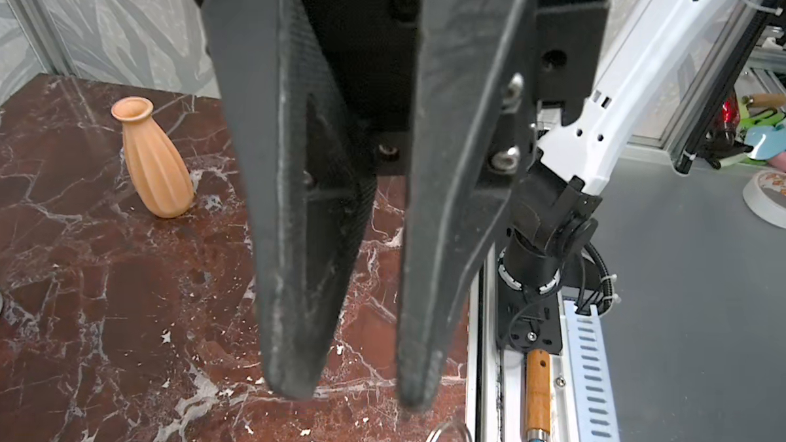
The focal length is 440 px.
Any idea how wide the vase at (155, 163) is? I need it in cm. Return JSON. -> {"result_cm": 5.4}
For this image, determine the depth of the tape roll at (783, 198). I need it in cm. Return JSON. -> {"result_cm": 61.8}
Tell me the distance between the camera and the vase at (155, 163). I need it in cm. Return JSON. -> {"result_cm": 48.8}
